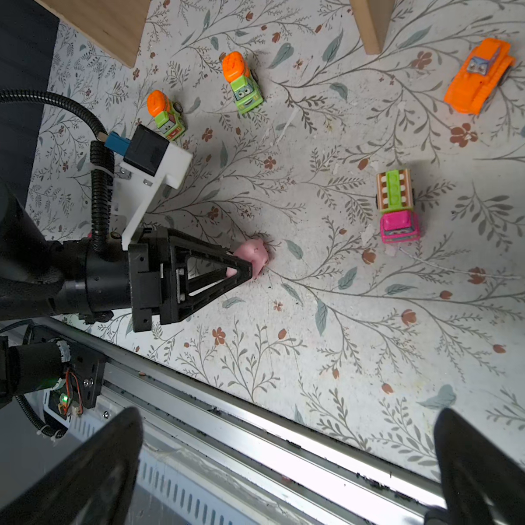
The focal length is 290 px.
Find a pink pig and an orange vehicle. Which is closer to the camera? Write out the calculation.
Pink pig: at (250, 252), depth: about 29.0 cm
Orange vehicle: at (483, 71), depth: about 20.8 cm
Comparison: 20.8 < 29.0
Answer: orange vehicle
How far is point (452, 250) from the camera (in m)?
0.229
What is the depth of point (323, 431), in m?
0.260
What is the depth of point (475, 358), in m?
0.214
